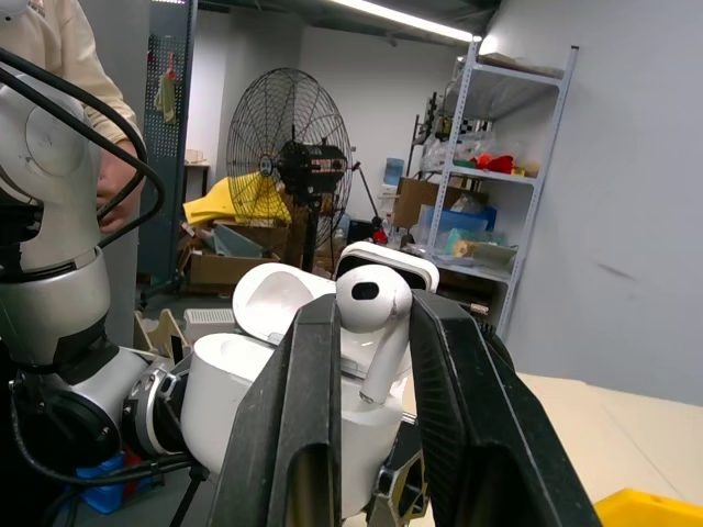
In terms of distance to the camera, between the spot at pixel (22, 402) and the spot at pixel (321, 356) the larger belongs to the spot at pixel (22, 402).
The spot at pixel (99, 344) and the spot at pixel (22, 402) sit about 53 millimetres from each other.
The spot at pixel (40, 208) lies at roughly 221 millimetres from the camera.
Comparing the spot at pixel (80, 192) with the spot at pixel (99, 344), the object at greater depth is the spot at pixel (99, 344).
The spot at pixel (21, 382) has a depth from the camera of 264 millimetres.
